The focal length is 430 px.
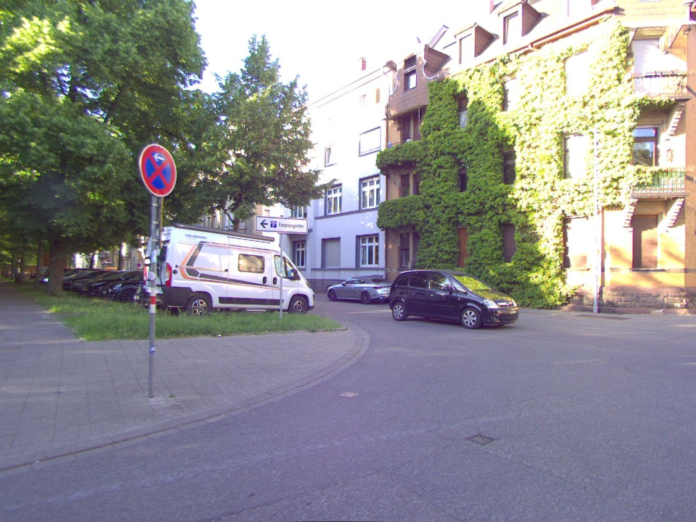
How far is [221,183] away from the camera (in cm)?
1693

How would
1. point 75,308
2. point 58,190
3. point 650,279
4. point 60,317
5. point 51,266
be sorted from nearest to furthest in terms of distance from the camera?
point 60,317 → point 75,308 → point 58,190 → point 650,279 → point 51,266

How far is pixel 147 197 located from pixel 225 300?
7887mm

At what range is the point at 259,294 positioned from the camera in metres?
13.3

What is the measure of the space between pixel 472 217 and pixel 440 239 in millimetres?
2068

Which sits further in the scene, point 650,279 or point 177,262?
point 650,279

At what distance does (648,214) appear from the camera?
56.4 feet

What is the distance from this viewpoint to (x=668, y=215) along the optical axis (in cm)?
1671

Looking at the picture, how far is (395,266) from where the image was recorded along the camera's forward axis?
25724 millimetres

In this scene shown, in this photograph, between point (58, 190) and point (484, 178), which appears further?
point (484, 178)

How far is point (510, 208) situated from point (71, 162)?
704 inches

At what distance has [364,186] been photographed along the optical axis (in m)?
28.7

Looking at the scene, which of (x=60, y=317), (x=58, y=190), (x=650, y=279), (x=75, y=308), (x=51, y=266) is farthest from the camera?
(x=51, y=266)

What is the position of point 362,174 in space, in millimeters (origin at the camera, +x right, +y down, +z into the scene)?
(934, -5481, 28383)

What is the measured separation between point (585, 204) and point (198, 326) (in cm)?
1566

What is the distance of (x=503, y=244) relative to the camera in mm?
20782

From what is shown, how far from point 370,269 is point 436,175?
7.56 m

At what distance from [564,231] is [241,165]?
13656 millimetres

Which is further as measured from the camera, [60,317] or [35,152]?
[35,152]

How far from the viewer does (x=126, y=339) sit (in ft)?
27.0

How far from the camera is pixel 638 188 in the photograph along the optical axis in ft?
53.8

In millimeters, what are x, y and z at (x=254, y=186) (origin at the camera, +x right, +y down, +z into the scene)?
(-3950, -3037, 18056)

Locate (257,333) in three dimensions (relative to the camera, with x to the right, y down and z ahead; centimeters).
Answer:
(-202, 157, 953)
